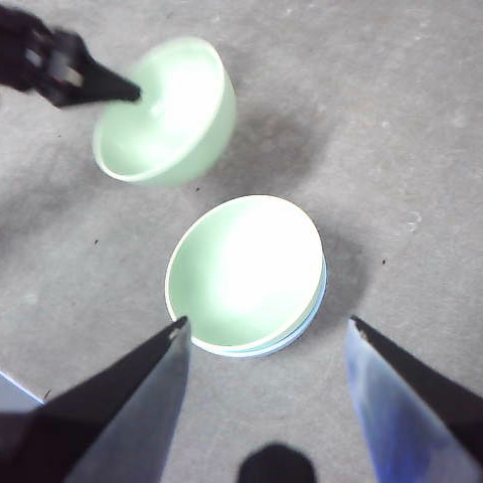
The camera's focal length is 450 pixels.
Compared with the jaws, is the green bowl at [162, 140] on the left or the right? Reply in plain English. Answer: In this image, the green bowl at [162, 140] sits on the gripper's left.
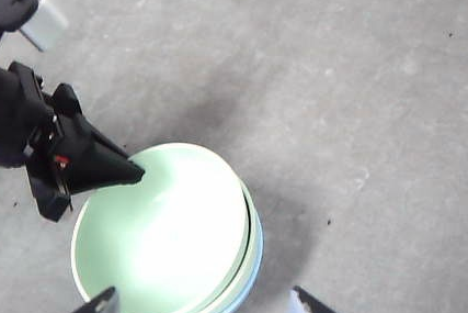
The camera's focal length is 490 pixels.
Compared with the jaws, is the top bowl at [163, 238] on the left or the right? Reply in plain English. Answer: In this image, the top bowl at [163, 238] sits on the gripper's left.
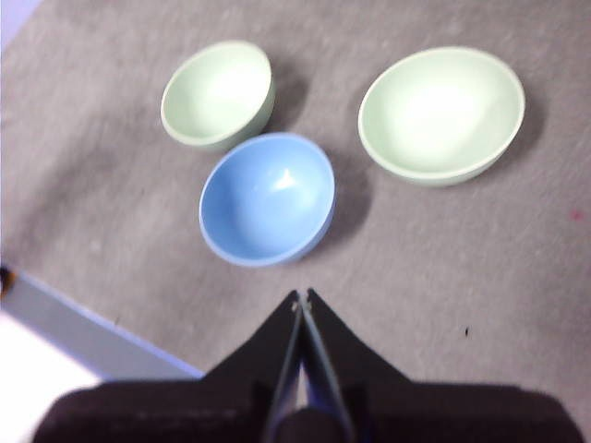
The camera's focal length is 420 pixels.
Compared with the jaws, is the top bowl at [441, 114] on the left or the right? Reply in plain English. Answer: In this image, the top bowl at [441, 114] sits on the gripper's right.
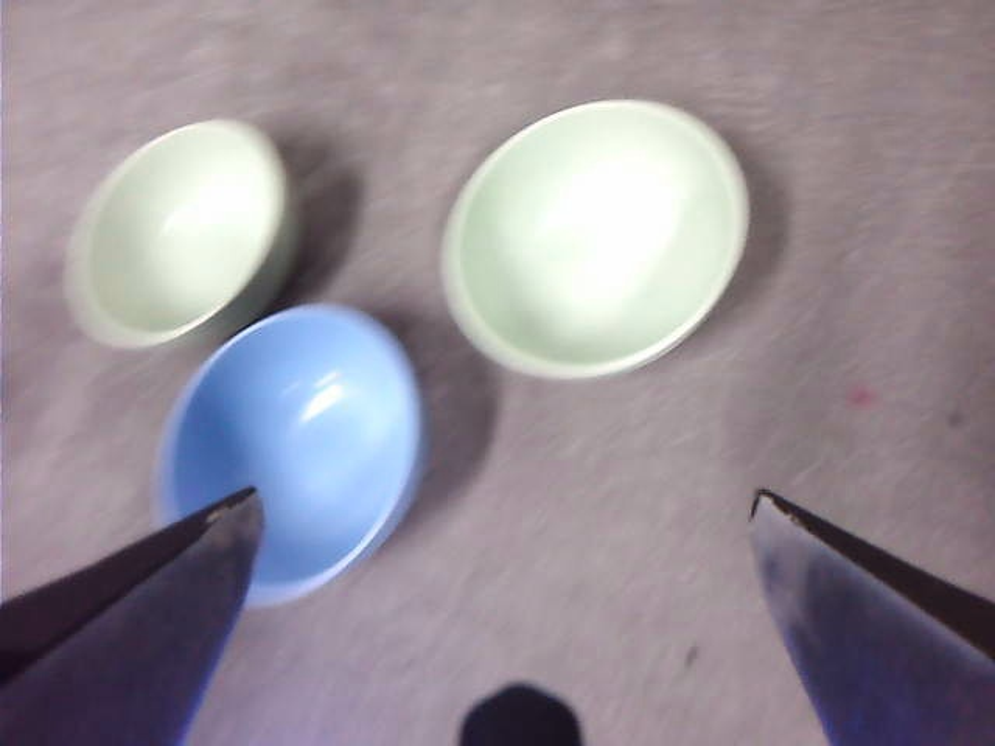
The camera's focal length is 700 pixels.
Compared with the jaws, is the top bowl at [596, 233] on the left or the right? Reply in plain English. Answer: In this image, the top bowl at [596, 233] sits on the gripper's right.
